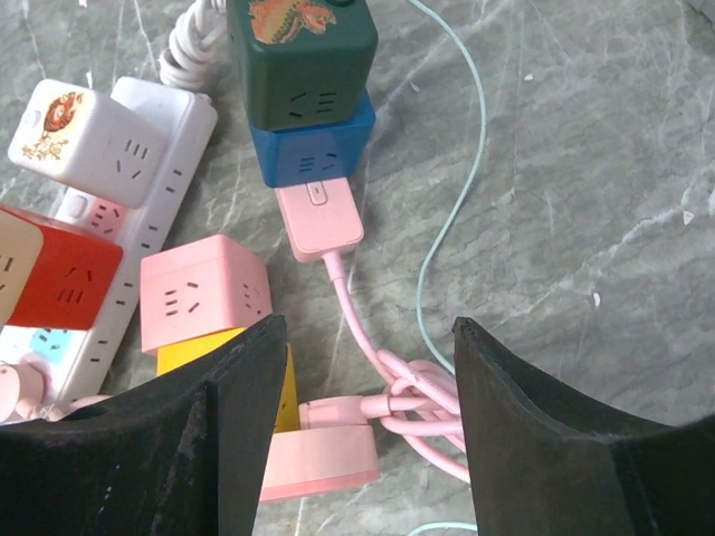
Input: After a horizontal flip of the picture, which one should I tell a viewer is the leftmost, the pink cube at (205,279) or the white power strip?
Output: the pink cube
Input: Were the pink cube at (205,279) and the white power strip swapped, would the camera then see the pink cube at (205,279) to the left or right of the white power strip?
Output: left
